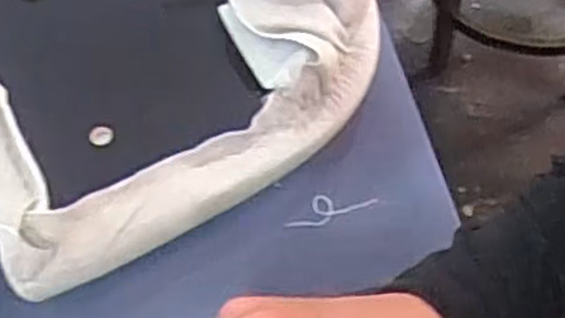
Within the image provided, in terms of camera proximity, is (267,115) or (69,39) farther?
(69,39)

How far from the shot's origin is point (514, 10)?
6.124 feet

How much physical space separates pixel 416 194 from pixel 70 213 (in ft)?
1.118

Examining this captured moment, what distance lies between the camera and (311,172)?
0.821m

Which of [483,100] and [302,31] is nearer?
[302,31]

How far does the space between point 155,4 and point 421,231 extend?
0.390 m

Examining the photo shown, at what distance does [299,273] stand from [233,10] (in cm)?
28.0

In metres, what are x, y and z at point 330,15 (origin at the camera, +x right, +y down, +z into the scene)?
(0.048, -0.146, 0.836)

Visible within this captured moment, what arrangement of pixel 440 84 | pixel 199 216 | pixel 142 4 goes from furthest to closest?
pixel 440 84 > pixel 142 4 > pixel 199 216

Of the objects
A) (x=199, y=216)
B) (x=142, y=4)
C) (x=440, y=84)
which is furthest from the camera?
(x=440, y=84)

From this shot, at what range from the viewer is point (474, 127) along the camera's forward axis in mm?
1721

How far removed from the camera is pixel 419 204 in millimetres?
847

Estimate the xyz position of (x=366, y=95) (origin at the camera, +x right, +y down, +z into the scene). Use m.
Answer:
(0.086, -0.065, 0.841)

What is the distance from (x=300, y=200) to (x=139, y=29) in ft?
0.990

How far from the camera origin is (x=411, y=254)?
857 mm

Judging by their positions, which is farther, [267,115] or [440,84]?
[440,84]

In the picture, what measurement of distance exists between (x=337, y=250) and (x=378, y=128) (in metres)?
0.128

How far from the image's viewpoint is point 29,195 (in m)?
0.789

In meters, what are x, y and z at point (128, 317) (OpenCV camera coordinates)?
(-0.146, 0.150, 0.806)

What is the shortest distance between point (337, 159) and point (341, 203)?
44mm

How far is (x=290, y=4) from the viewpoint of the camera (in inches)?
33.43

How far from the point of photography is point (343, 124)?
83.0 centimetres

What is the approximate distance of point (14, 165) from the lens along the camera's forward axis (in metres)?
0.807
